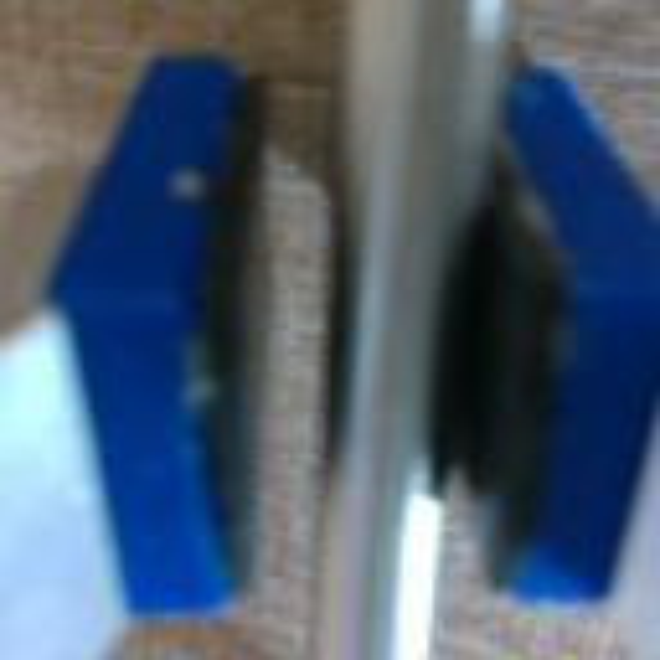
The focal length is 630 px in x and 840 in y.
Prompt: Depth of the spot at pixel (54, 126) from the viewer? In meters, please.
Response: 0.084 meters

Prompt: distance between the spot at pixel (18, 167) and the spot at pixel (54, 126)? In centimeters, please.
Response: 0.7 centimeters

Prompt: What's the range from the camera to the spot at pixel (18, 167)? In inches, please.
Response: 3.4 inches

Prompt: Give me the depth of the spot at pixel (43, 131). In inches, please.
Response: 3.3 inches

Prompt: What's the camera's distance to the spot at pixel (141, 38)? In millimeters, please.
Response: 79 millimeters

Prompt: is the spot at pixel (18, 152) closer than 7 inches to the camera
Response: yes

